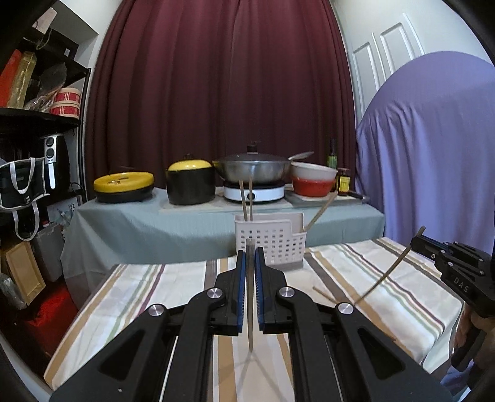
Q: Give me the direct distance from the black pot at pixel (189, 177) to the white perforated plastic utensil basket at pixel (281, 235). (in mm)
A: That's roughly 426 millimetres.
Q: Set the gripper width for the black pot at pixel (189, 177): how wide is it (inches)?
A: 8.0 inches wide.
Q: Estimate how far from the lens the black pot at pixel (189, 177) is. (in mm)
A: Approximately 697 millimetres.
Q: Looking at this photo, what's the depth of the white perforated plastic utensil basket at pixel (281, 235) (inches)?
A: Its depth is about 18.4 inches.
